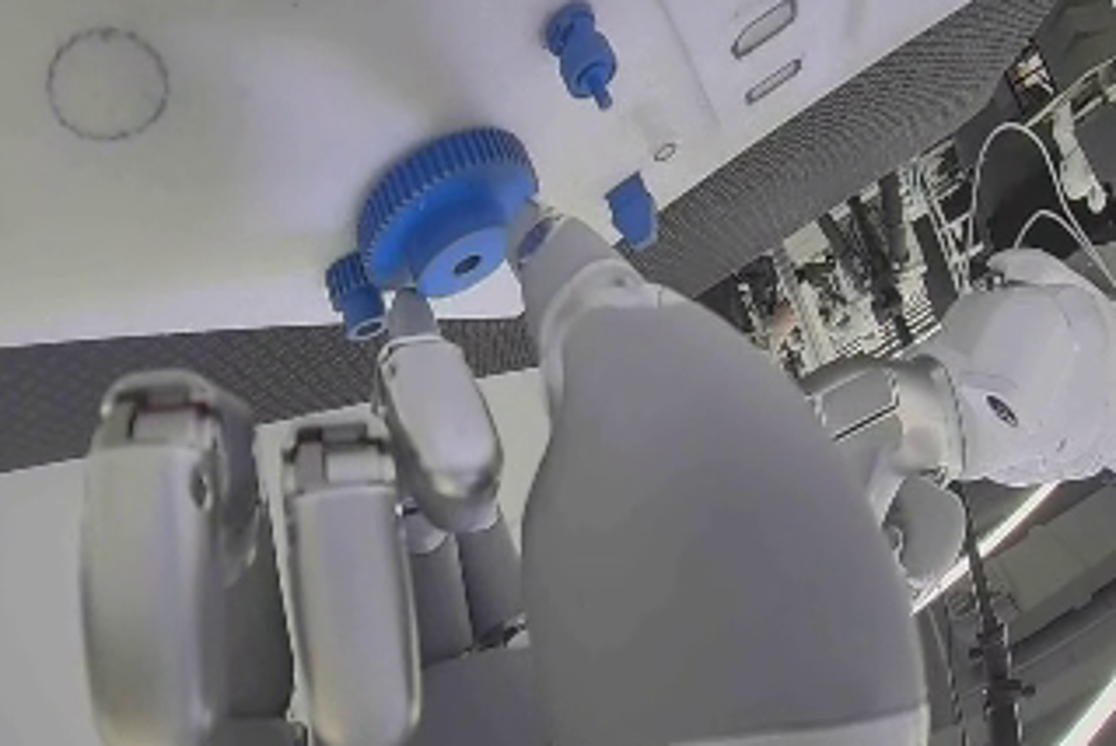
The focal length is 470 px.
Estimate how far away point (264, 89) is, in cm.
8.3
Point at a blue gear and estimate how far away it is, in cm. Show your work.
Position in the image: (439, 222)
Opposite edges: (361, 258), (533, 172)
Apparent size = √((533 − 361)² + (258 − 172)²) = 192 px
Actual size ≈ 5.8 cm
Distance = focal length × actual size ÷ apparent size = 470 × 5.8 ÷ 192 = 14.2 cm
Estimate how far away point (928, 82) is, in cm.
26.2
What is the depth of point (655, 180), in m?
0.226
